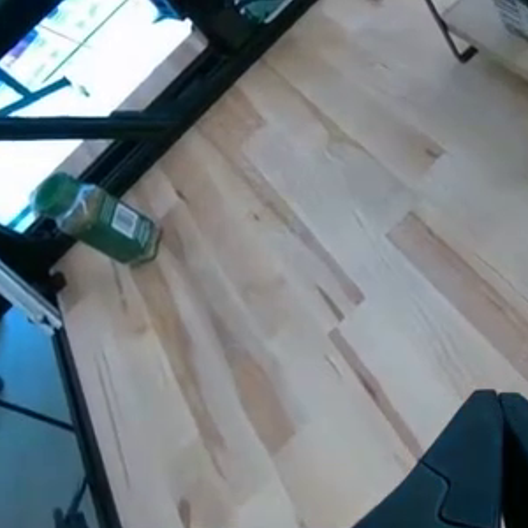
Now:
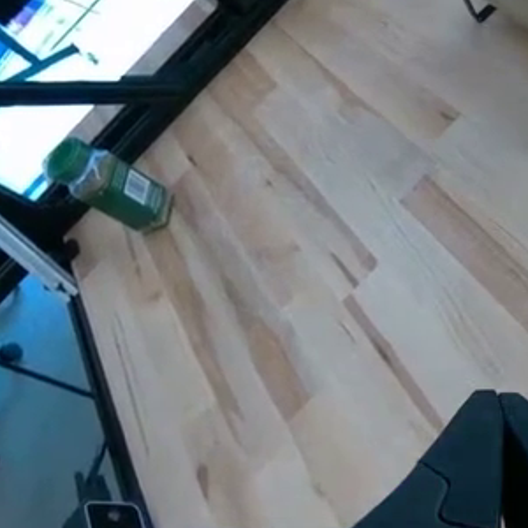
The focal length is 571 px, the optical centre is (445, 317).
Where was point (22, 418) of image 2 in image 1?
[0, 451]
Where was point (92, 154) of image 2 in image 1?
[80, 188]
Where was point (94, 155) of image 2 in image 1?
[82, 189]
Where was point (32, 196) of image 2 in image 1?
[18, 228]
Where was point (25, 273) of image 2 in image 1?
[9, 306]
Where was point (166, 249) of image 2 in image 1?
[153, 282]
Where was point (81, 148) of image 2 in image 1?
[69, 183]
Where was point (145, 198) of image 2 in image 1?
[132, 231]
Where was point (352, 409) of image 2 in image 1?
[337, 442]
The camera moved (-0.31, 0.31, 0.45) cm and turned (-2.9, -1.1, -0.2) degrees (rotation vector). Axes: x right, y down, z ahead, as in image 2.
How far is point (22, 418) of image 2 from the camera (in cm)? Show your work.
Match in image 1: (0, 451)
Lens distortion: too large to triangulate
Depth ≈ 188.6 cm
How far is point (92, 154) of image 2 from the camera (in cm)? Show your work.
Match in image 1: (80, 188)
Lens distortion: small
Without the rotation = (80, 188) rotated by (2.9, 1.1, 0.2) degrees = (91, 158)
Disparity in y = 158 − 154 = 4 px, too small to triangulate
Depth ≈ 52.7 cm
